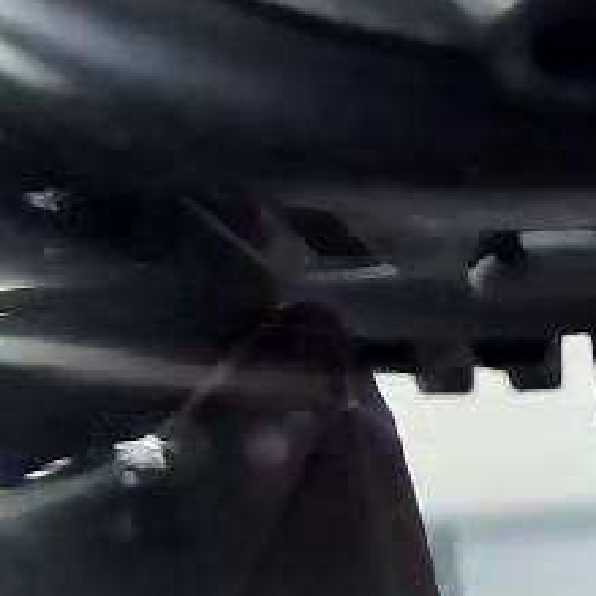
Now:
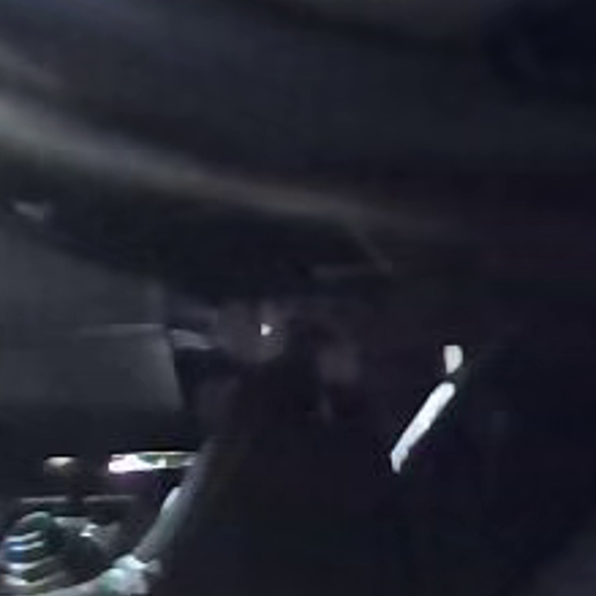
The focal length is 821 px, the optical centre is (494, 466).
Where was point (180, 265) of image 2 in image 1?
moved
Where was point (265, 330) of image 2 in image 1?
moved
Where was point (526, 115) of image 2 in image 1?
moved
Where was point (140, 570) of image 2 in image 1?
moved
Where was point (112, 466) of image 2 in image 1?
moved
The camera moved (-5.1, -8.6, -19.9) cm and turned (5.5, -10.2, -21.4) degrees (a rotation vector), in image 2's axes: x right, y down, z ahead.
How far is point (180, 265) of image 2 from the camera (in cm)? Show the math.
In image 1: it moved, so can't triangulate
Depth by eye: about 6.6 cm
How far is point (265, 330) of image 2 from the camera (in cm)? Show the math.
In image 1: it moved, so can't triangulate
Depth by eye: about 6.8 cm
